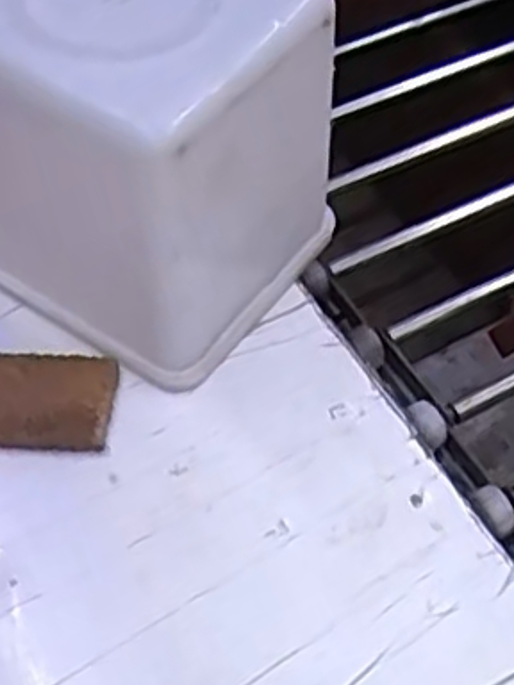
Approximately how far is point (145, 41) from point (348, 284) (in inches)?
9.52

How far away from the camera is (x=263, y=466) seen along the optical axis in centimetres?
47.0

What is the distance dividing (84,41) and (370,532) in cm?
24.6

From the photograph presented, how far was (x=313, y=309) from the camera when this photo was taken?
0.53m

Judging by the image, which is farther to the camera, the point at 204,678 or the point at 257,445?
the point at 257,445

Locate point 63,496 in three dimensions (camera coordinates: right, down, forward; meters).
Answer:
(-0.088, 0.070, 0.462)

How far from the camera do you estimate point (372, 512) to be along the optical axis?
0.46 meters

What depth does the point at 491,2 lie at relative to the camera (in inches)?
29.50

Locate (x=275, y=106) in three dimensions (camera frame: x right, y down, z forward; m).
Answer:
(0.008, -0.102, 0.427)

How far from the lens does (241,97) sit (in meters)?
0.40

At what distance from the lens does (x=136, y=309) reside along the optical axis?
0.47 meters

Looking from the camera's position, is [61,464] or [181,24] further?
[61,464]

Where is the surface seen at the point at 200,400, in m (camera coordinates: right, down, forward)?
(-0.027, 0.029, 0.494)

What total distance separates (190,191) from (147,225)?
0.03 meters

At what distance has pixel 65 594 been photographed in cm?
43.5

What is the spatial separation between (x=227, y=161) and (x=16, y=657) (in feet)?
0.73

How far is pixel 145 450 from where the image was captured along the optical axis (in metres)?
0.48

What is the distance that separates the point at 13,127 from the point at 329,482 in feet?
0.70

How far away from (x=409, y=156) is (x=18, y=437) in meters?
0.33

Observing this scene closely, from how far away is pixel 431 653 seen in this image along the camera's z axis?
0.42 metres
